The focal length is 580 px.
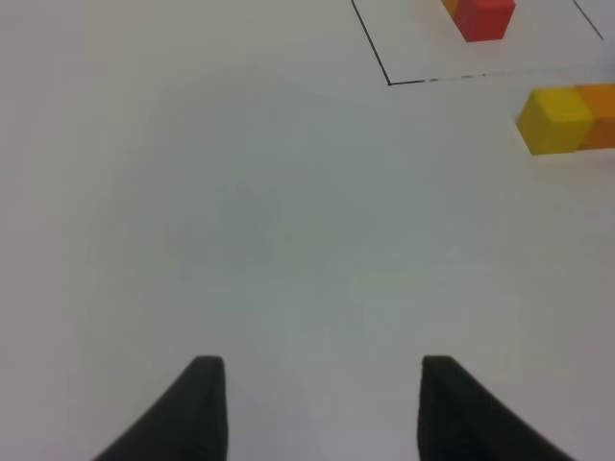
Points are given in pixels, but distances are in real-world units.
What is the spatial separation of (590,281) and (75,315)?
0.351 m

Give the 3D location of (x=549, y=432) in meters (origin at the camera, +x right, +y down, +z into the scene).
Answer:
(0.139, 0.117, 0.347)

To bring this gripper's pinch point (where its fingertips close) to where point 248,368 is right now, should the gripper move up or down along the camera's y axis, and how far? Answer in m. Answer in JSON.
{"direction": "down", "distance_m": 0.052}

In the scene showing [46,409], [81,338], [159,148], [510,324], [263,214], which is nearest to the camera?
[46,409]

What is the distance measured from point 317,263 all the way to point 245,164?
11.0 centimetres

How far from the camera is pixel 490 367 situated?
1.215 feet

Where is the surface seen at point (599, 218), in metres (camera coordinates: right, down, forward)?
(0.223, -0.012, 0.457)

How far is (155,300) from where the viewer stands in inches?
15.00

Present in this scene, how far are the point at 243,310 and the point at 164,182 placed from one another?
0.129 metres

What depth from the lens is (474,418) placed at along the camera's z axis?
9.3 centimetres

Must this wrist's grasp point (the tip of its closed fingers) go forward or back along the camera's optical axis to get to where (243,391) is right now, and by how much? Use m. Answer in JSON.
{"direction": "forward", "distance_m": 0.224}

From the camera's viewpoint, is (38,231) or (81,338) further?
(38,231)

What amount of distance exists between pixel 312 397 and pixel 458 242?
0.164 meters

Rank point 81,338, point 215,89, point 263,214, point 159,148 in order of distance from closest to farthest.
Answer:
point 81,338, point 263,214, point 159,148, point 215,89

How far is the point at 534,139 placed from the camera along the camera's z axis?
0.500 meters

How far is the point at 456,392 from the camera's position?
10.1 centimetres

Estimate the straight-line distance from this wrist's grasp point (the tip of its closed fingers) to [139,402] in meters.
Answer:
0.247

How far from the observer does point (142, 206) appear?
429mm

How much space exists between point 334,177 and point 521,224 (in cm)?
14.7

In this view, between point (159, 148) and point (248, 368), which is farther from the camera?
point (159, 148)

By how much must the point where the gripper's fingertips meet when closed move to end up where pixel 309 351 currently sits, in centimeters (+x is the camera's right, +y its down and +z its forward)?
(-0.5, 4.4, 24.3)

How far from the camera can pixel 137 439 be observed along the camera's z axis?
3.43 inches

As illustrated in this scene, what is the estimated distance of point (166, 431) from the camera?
89 millimetres

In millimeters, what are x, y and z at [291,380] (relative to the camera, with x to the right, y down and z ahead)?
(-13, 89, 354)

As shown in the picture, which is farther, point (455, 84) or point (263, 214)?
point (455, 84)

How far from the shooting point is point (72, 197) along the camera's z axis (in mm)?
430

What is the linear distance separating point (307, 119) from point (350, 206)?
0.103 metres
